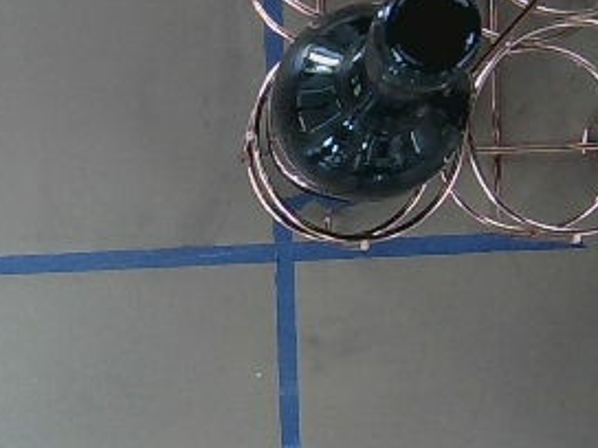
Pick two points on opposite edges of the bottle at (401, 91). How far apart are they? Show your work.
True span ≈ 6.8 cm
Opposite edges: (278, 74), (469, 101)
Apparent span = √((469 - 278)² + (101 - 74)²) = 193 px
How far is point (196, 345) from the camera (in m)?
0.530
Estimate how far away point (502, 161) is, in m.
0.520
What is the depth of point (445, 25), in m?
0.269
